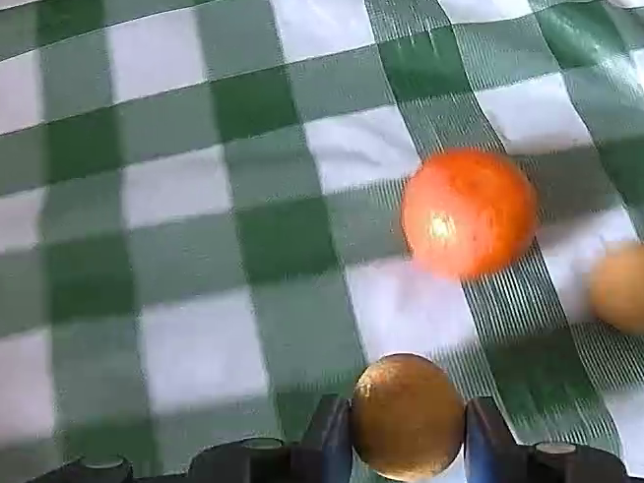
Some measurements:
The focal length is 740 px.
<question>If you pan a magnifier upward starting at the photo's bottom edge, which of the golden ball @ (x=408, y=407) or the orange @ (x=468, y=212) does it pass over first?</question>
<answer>the golden ball</answer>
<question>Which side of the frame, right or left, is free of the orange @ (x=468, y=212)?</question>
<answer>left</answer>
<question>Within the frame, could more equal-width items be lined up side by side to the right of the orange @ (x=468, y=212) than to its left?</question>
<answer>no</answer>
